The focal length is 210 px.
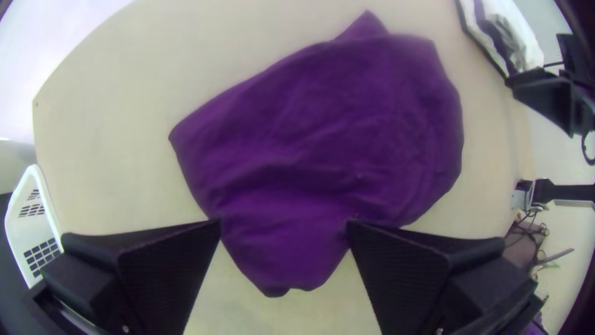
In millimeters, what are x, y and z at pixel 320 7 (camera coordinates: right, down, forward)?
(52, -221, 222)

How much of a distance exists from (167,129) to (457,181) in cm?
42.6

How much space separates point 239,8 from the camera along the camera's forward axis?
211 millimetres

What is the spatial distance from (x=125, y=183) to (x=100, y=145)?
6.7 centimetres

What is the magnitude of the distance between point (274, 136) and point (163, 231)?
9.8cm

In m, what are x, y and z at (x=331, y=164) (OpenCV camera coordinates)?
(0.034, -0.005, 0.144)

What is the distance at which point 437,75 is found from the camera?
0.577 feet

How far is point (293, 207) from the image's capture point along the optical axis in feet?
0.46

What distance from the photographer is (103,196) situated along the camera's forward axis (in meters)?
0.21

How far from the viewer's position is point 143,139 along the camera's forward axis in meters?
0.21

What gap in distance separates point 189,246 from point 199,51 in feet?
0.74

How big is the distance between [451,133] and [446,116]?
0.02 metres

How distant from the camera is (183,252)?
0.228ft

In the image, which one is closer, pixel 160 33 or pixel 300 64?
pixel 300 64

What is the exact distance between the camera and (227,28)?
0.694 ft

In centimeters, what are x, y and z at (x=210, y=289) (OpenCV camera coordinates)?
(-9.1, 14.9, 23.0)

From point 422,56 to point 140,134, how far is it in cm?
33.4

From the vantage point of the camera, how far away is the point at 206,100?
21.6cm

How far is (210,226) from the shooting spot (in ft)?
0.30

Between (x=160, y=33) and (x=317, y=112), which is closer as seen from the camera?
(x=317, y=112)

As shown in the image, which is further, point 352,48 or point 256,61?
point 256,61
